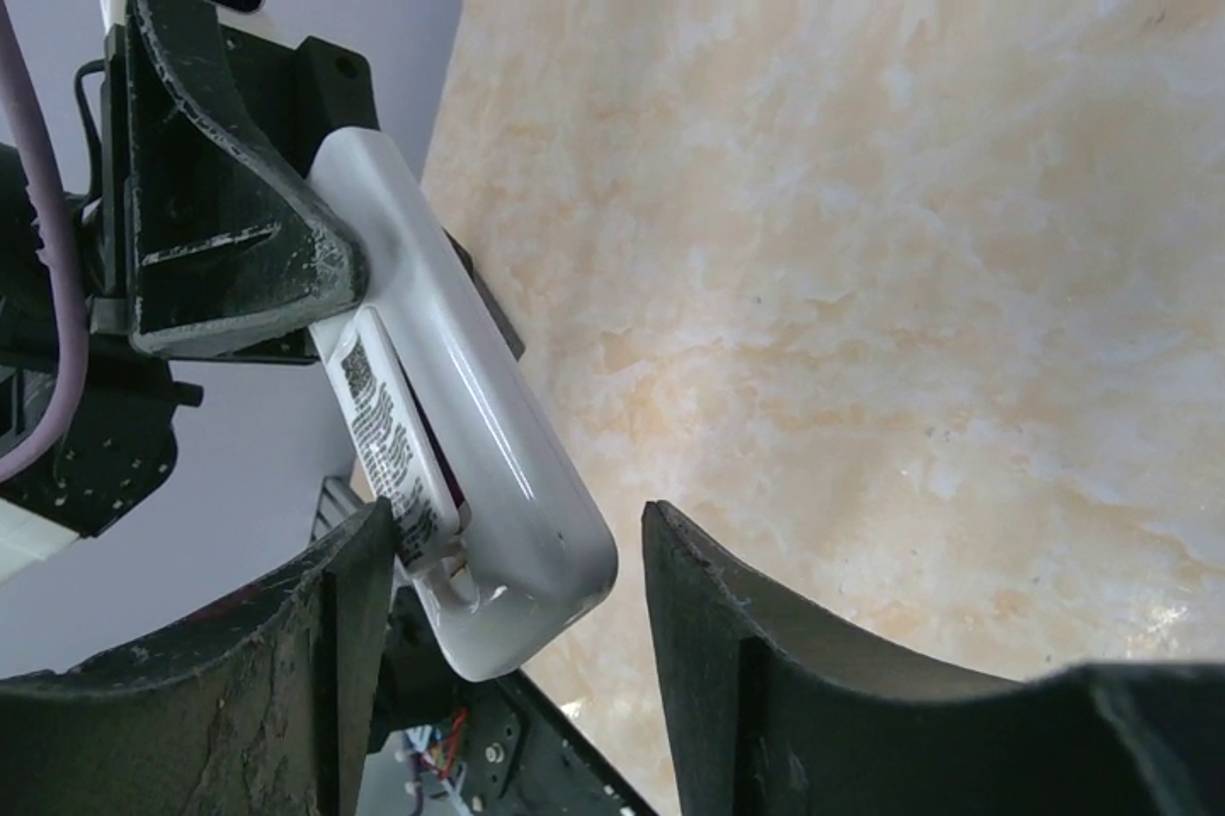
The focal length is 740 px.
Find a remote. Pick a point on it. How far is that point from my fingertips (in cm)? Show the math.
Where the fingertips would meet: pixel (518, 514), depth ≈ 14.9 cm
Remote: pixel (472, 425), depth ≈ 14.2 cm
Forward = object depth − fingertip depth = 14.2 − 14.9 = -0.7 cm
Right of the fingertips ≈ -0.9 cm
Down from the fingertips ≈ -1.8 cm
Distance = √(forward² + right² + down²) = √((-0.7)² + (-0.9)² + (-1.8)²) = 2.1 cm
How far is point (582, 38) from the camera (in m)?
0.536
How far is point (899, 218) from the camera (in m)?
0.345
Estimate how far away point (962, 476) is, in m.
0.315
